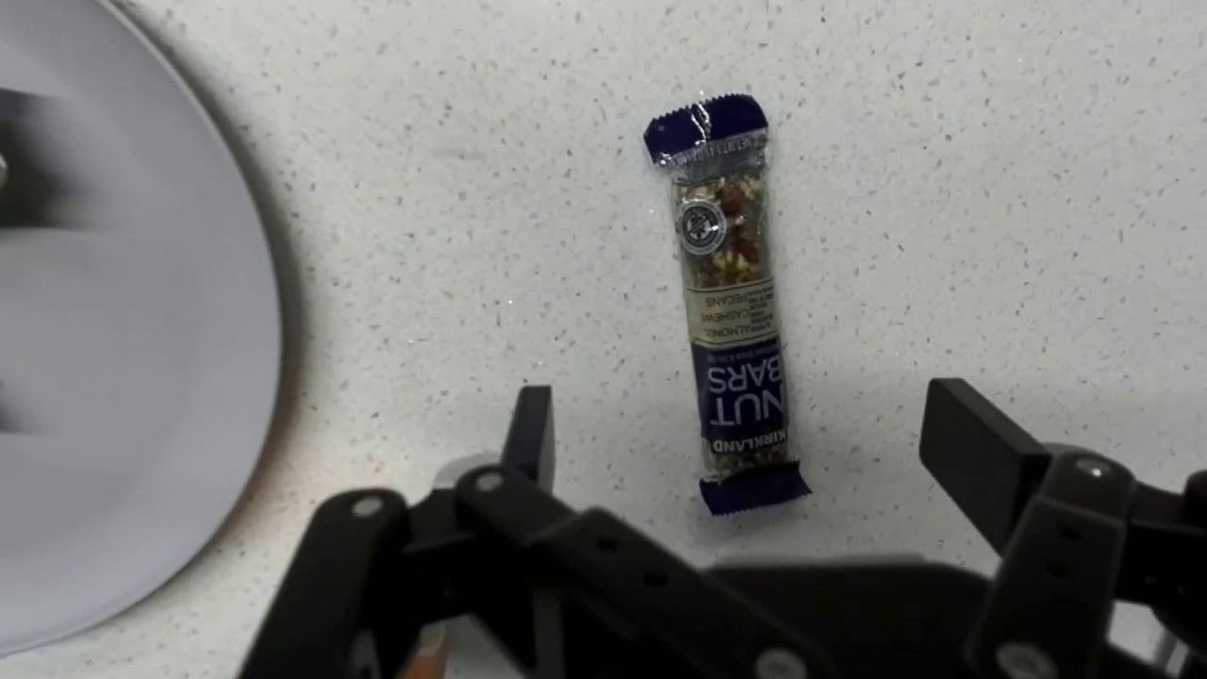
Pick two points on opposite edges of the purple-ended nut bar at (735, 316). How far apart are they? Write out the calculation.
Physical span ≈ 16.1 cm
Endpoints: (701, 100), (766, 505)
Span in pixels = √((766 - 701)² + (505 - 100)²) = 410 px
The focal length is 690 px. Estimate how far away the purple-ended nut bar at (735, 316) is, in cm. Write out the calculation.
Distance from the camera = focal length × physical span / span in pixels = 690 × 16.1 / 410 = 27.1 cm
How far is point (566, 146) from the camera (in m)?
0.255
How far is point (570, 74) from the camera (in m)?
0.249
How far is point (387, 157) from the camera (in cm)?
24.8
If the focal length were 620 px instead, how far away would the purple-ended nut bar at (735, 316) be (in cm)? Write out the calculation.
Distance from the camera = focal length × physical span / span in pixels = 620 × 16.1 / 410 = 24.3 cm
